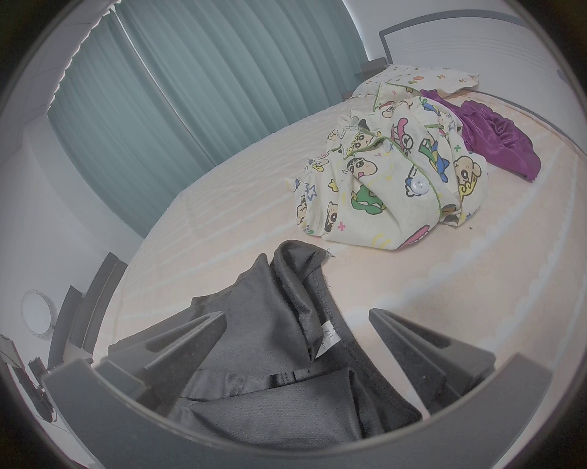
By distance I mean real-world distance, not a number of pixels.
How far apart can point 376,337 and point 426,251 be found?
3.69 inches

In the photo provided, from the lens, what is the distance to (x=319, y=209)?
0.632ft

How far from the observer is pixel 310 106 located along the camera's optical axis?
1125 mm

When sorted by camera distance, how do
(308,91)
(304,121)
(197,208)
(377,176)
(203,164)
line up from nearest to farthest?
(377,176) < (197,208) < (304,121) < (308,91) < (203,164)

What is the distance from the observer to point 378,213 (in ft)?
0.48

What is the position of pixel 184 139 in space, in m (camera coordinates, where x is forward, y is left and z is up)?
(1.142, 1.006, 0.878)

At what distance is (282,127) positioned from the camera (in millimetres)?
1224

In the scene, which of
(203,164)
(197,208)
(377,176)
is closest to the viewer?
(377,176)

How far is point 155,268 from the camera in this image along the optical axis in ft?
1.23

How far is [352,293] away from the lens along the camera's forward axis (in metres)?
0.14

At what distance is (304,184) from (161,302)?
0.36 m

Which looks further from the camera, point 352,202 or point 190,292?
point 190,292

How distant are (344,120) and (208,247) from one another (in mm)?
357

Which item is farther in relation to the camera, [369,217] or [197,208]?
[197,208]

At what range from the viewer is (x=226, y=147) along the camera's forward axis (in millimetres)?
1265

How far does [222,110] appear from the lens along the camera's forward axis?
1046 mm

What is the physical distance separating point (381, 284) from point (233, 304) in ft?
0.50

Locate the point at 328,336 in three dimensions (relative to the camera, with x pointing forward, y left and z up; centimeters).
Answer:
(11.6, -2.9, -8.5)

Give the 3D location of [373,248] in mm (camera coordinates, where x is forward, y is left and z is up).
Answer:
(154, -84, -14)

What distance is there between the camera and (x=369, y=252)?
15.3 centimetres

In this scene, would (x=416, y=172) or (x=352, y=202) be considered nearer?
(x=416, y=172)

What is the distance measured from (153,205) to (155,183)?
1.067ft

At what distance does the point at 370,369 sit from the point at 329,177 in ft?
0.71
